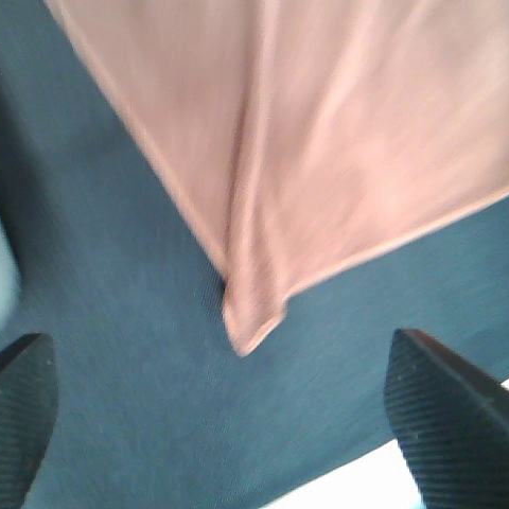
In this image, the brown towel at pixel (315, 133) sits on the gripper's right.
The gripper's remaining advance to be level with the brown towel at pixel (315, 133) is 29.3 centimeters.
